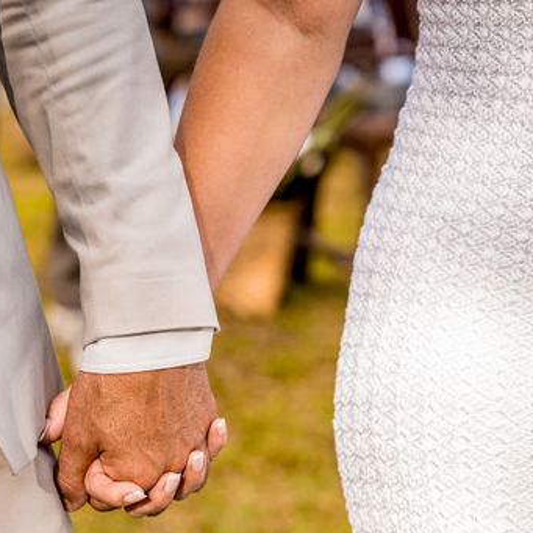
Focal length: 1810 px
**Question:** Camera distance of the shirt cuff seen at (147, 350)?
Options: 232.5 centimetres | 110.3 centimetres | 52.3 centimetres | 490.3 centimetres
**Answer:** 110.3 centimetres

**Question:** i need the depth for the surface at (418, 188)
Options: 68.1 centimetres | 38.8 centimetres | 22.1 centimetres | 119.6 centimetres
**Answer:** 119.6 centimetres

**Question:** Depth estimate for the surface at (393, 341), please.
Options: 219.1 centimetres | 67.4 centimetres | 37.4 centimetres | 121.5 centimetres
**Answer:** 121.5 centimetres

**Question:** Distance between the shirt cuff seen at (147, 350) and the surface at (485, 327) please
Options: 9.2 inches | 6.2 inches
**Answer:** 9.2 inches

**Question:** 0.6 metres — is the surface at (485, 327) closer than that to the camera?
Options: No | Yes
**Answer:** No

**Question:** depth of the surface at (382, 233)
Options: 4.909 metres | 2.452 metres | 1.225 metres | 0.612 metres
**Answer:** 1.225 metres

